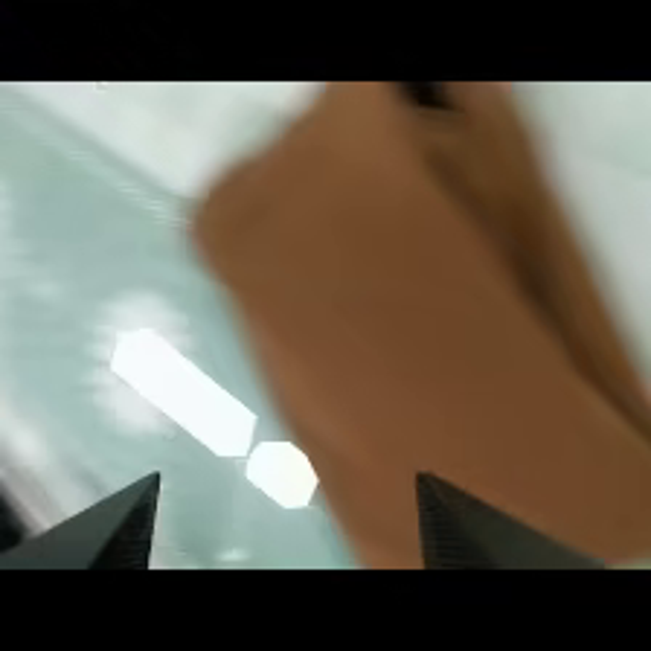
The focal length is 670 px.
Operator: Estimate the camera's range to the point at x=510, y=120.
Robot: 32.3 cm.
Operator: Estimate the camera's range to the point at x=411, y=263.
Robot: 36.7 cm.
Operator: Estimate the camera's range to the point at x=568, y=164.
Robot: 31.1 cm.
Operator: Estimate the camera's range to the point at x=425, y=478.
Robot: 19.1 cm.
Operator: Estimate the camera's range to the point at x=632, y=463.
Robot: 31.7 cm.
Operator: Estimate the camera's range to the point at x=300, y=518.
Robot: 44.9 cm.
